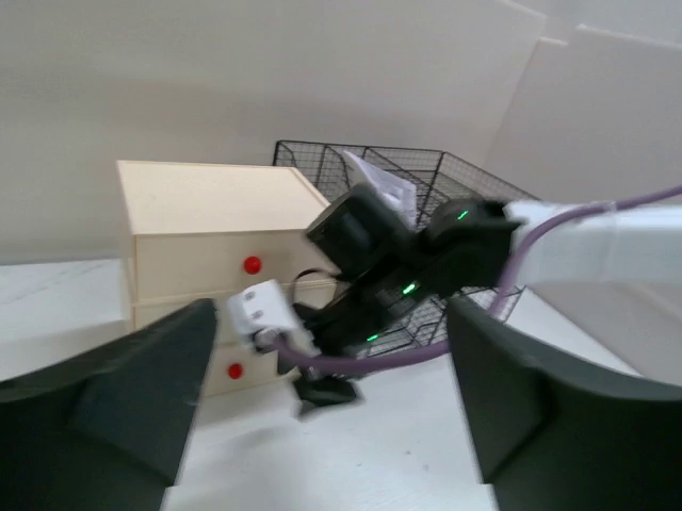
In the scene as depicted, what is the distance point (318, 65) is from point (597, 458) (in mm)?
757

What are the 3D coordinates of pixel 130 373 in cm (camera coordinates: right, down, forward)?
(-4.7, 2.5, 9.2)

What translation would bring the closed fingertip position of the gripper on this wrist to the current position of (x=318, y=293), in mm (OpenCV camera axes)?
(-26, 23, 362)

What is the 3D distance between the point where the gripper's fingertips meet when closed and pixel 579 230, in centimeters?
24.6

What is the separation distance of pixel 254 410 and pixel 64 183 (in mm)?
451

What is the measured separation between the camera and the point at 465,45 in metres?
0.838

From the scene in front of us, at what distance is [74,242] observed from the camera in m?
0.683

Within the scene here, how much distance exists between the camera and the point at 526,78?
951 millimetres

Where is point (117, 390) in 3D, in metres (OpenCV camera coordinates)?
(-0.047, 0.027, 0.087)

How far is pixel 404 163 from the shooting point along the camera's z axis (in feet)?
3.041

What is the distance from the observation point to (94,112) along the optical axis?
59.8 centimetres

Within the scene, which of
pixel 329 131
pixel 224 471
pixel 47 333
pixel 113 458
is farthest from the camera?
pixel 329 131

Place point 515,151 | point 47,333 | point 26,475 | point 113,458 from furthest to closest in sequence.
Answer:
point 515,151, point 47,333, point 113,458, point 26,475

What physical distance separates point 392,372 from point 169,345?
0.562 metres

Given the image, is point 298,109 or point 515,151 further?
point 515,151

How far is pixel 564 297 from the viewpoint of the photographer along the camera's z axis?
0.919 metres

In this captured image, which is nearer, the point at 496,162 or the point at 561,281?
the point at 561,281

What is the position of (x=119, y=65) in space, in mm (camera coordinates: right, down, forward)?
(-316, -276, 582)

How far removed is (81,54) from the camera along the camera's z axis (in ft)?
1.821

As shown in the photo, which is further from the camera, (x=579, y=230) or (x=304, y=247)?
(x=304, y=247)

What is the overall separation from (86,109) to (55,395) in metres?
0.658

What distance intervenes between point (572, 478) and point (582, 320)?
0.950m

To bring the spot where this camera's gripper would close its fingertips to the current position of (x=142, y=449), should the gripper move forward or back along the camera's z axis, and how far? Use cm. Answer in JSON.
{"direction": "back", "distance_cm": 5.3}

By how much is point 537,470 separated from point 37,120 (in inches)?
28.13

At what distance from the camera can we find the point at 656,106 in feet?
2.442

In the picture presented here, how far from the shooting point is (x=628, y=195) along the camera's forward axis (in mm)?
793

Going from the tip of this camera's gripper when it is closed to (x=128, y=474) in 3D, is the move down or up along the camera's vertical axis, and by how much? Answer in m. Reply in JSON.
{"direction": "down", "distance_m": 0.031}
